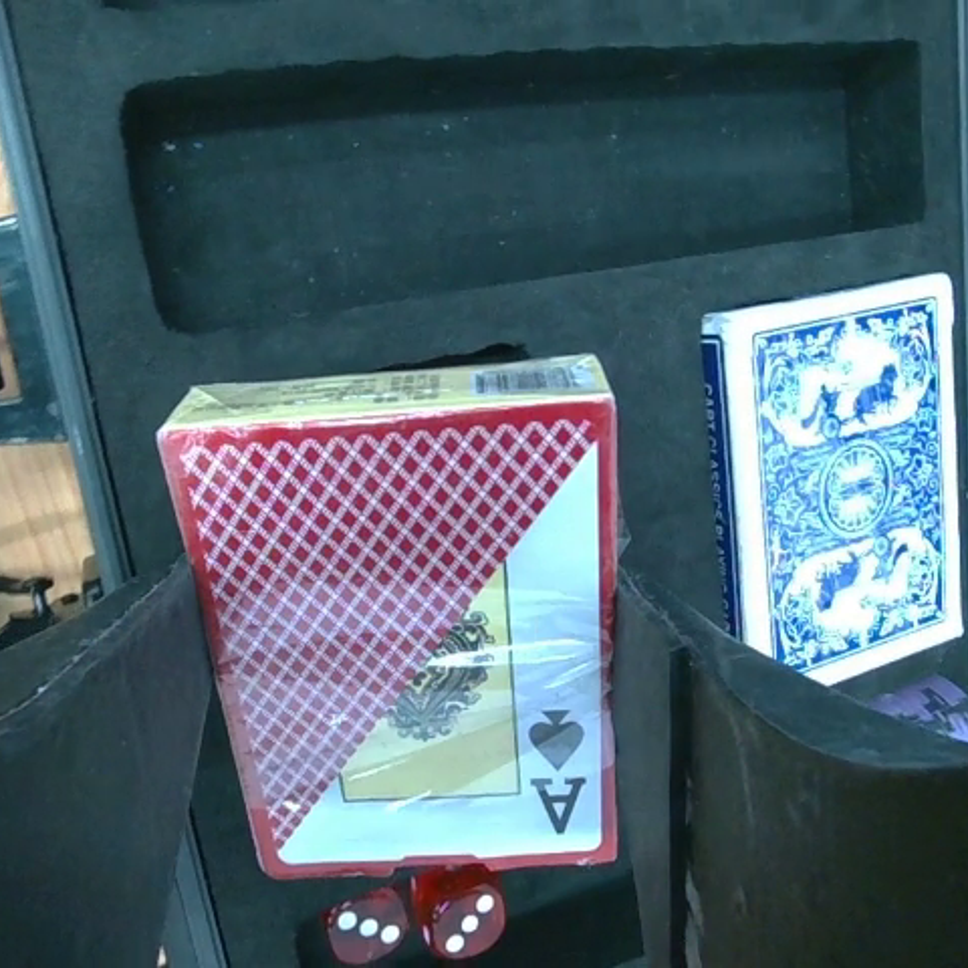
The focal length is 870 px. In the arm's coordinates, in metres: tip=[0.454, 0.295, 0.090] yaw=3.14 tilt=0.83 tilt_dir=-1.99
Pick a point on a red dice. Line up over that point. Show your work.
Red dice: at (456, 896)
Going straight down, the gripper lands at: (410, 583)
Error right in the picture ≈ 0.018 m
Error up in the picture ≈ -0.077 m
Picture right, in the arm's axes = (cos(yaw), sin(yaw)) = (cos(3.14), sin(3.14)) = (-1.000, 0.002)
Picture up, in the arm's axes = (-sin(yaw), cos(yaw)) = (-0.002, -1.000)
Move = error right × picture right + error up × picture up = 0.018 × (-1.000, 0.002) + (-0.077) × (-0.002, -1.000) = (-0.018, 0.077) m
Goal = tip + move = (0.454, 0.295) + (-0.018, 0.077) = (0.436, 0.372) m
Length of the move = √((-0.018)² + 0.077²) = 0.079 m
Lined up already (within 0.02 m)? 0.079 ≥ 0.02, so no
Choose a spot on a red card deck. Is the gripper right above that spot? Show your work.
Red card deck: at (398, 495)
Going straight down, the gripper lands at: (410, 583)
Error right in the picture ≈ -0.009 m
Error up in the picture ≈ 0.019 m
Picture right, in the arm's axes = (cos(yaw), sin(yaw)) = (cos(3.14), sin(3.14)) = (-1.000, 0.002)
Picture up, in the arm's axes = (-sin(yaw), cos(yaw)) = (-0.002, -1.000)
Move = error right × picture right + error up × picture up = -0.009 × (-1.000, 0.002) + 0.019 × (-0.002, -1.000) = (0.009, -0.019) m
Goal = tip + move = (0.454, 0.295) + (0.009, -0.019) = (0.463, 0.276) m
Length of the move = √(0.009² + (-0.019)²) = 0.021 m
Lined up (within 0.02 m)? 0.021 ≥ 0.02, so no
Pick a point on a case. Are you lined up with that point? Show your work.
Case: at (343, 186)
Going straight down, the gripper lands at: (410, 583)
Error right in the picture ≈ 0.001 m
Error up in the picture ≈ 0.073 m
Picture right, in the arm's axes = (cos(yaw), sin(yaw)) = (cos(3.14), sin(3.14)) = (-1.000, 0.002)
Picture up, in the arm's axes = (-sin(yaw), cos(yaw)) = (-0.002, -1.000)
Move = error right × picture right + error up × picture up = 0.001 × (-1.000, 0.002) + 0.073 × (-0.002, -1.000) = (-0.001, -0.073) m
Goal = tip + move = (0.454, 0.295) + (-0.001, -0.073) = (0.453, 0.222) m
Length of the move = √((-0.001)² + (-0.073)²) = 0.073 m
Lined up (within 0.02 m)? 0.073 ≥ 0.02, so no
